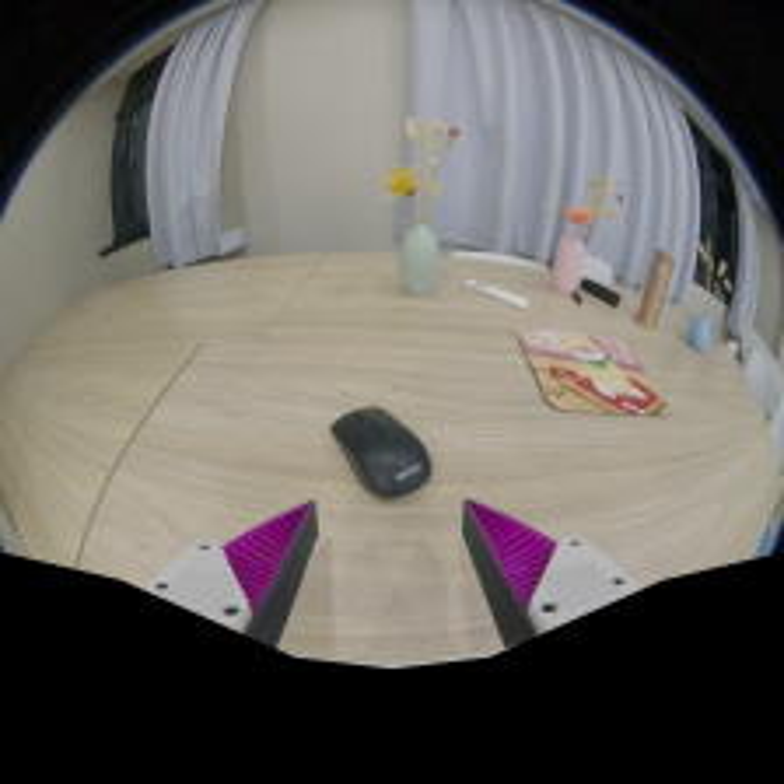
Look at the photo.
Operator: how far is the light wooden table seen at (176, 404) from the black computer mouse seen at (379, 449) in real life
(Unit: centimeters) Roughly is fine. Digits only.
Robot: 27
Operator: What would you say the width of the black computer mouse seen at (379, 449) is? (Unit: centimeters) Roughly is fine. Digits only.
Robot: 6
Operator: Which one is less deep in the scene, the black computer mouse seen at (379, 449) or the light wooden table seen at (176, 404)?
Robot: black computer mouse
